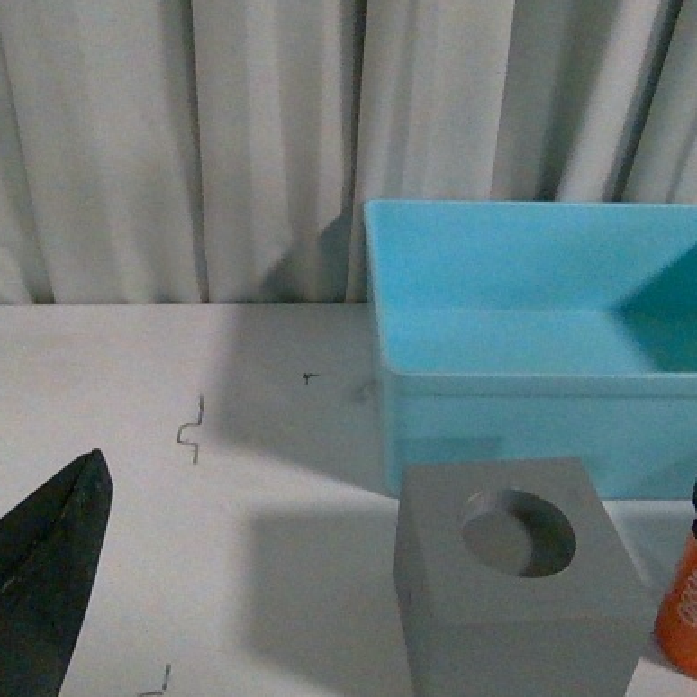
Prompt: what's the in-plane offset to the round-recess cube at [519, 597] from the tool tip's line
Tell me briefly.
Response: Translate 7.1 centimeters right and 17.4 centimeters down.

Prompt: How much does the wrist need to advance for the fingertips to be even with the round-recess cube at [519, 597]? Tell me briefly.
Response: The round-recess cube at [519, 597]: 11.3 centimeters.

